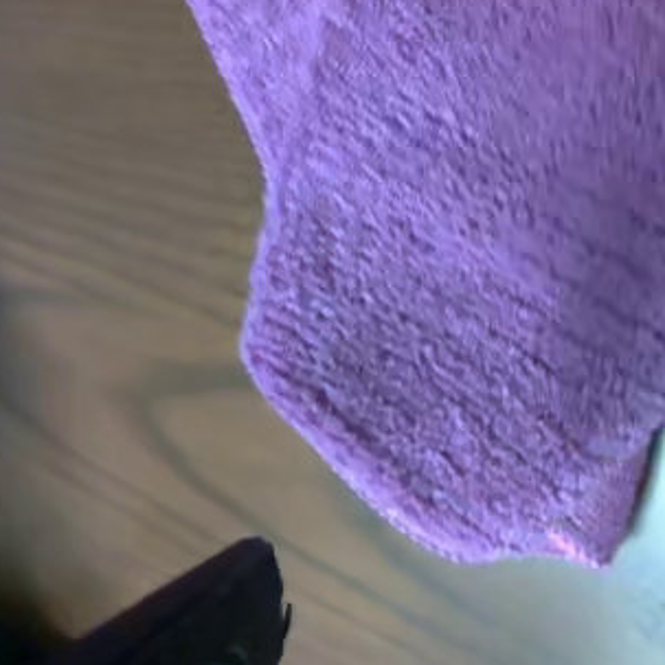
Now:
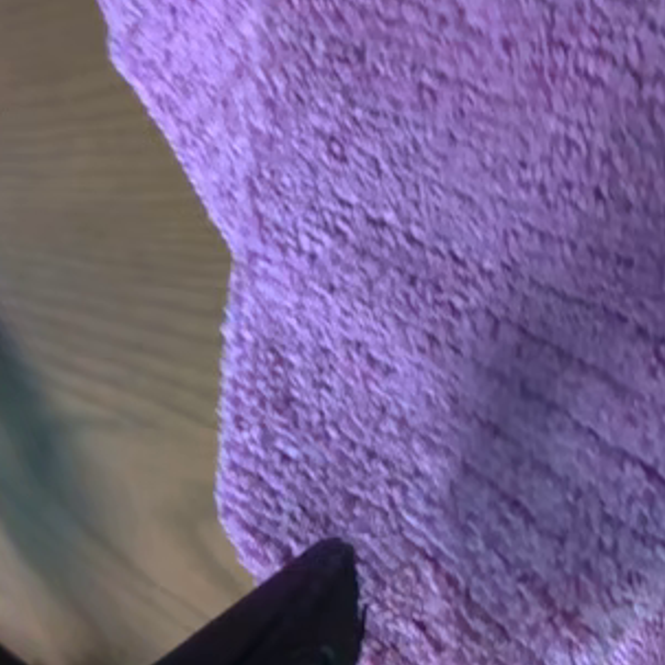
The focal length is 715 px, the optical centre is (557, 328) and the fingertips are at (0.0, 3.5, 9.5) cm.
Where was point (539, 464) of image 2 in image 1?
[561, 330]
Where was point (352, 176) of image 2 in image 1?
[417, 76]
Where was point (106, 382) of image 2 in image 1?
[63, 254]
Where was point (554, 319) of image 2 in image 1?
[585, 215]
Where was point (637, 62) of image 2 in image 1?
out of view
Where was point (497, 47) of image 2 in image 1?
out of view
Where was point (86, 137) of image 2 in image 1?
[85, 4]
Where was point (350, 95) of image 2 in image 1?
[427, 5]
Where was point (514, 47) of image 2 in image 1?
out of view
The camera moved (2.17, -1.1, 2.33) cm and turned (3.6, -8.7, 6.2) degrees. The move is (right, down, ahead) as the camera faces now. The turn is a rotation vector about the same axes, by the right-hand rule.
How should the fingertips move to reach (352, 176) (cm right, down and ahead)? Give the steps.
Match in image 1: (417, 76)
Lens distortion: small
Corrected for the turn = (417, 76) rotated by (-3.6, 8.7, -6.2) degrees = (506, 140)
Disparity in x = 506 - 352 = 154 px
Pixels from centre = 506 - 557 = -51 px
Depth = (focal length * move right - pixels from centre * move ahead) / disparity = (715 * 2.17 - (-51) * 2.33) / 154 = (1551.55 - (-118.83)) / 154 = 1670.38 / 154 = 10.8 cm
Right of the camera = (x - centre x) * depth / focal length = (352 - 557) * 10.8 / 715 = -3.1 cm
Down from the camera = (y - centre y) * depth / focal length = (176 - 328) * 10.8 / 715 = -2.3 cm
From the fingertips = (right, down, depth) - fingertips = (-3.1, -2.3, 10.8) - (0.0, 3.5, 9.5) = (-3.1, -5.8, 1.3) cm
If I closed now, would that point be between the fingertips? no
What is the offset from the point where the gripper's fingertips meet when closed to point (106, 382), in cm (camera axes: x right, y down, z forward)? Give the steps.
Match in image 1: (63, 254)
Lens distortion: small
Corrected for the turn = (63, 254) rotated by (-3.6, 8.7, -6.2) degrees = (208, 347)
Disparity in x = 208 - 106 = 102 px
Pixels from centre = 208 - 557 = -349 px
Depth = (focal length * move right - pixels from centre * move ahead) / disparity = (715 * 2.17 - (-349) * 2.33) / 102 = (1551.55 - (-813.17)) / 102 = 2364.72 / 102 = 23.2 cm
Right of the camera = (x - centre x) * depth / focal length = (106 - 557) * 23.2 / 715 = -14.6 cm
Down from the camera = (y - centre y) * depth / focal length = (382 - 328) * 23.2 / 715 = 1.8 cm
From the fingertips = (right, down, depth) - fingertips = (-14.6, 1.8, 23.2) - (0.0, 3.5, 9.5) = (-14.6, -1.7, 13.7) cm
If I closed now, would that point be between the fingertips? no
